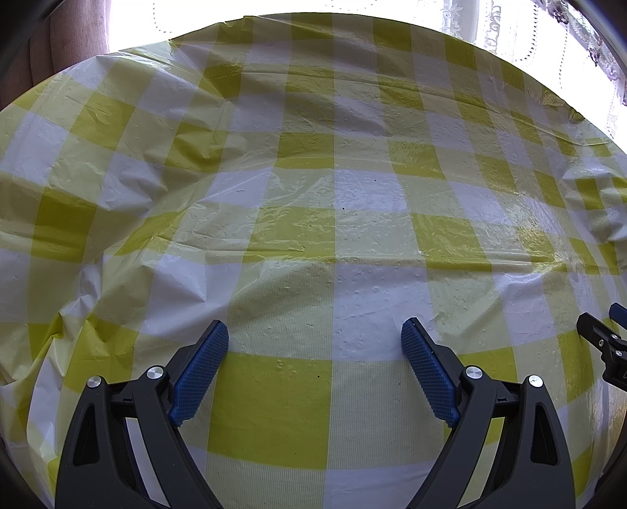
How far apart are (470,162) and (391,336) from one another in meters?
0.23

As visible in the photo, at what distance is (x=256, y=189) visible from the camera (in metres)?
0.19

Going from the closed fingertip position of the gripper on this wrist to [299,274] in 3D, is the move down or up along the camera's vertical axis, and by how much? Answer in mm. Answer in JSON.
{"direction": "up", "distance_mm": 27}

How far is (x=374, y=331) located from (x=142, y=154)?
9.57 inches

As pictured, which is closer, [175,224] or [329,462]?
[329,462]

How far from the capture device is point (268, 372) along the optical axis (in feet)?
0.36

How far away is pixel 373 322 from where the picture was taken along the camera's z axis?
0.406 ft

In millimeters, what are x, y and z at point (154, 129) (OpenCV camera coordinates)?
(-158, -131, 177)

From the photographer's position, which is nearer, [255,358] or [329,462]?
[329,462]

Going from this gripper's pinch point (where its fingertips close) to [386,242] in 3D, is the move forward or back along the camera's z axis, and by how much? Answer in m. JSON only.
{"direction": "forward", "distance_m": 0.026}

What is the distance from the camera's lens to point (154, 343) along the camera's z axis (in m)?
0.11

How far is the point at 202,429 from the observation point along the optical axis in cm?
8.8

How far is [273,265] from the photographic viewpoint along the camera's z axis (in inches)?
5.57

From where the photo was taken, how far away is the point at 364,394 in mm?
101

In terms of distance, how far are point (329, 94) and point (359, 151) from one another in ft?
0.28

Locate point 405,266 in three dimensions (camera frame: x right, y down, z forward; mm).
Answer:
(57, 3, 144)

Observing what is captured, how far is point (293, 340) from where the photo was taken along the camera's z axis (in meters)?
0.12

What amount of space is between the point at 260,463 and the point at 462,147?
1.109ft

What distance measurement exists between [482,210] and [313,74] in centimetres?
24.5

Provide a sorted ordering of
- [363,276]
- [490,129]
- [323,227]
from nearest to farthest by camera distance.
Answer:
1. [363,276]
2. [323,227]
3. [490,129]

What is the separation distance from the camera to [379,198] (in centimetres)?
18.6

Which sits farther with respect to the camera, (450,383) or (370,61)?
(370,61)

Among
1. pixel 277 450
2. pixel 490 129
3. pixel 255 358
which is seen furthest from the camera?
pixel 490 129

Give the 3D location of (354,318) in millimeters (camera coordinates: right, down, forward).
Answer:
(21, 30, 126)

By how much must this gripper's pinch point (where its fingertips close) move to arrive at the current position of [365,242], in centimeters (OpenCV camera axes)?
(3.4, -4.7, 2.6)

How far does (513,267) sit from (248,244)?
20.0 cm

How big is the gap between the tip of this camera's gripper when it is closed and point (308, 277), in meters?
0.03
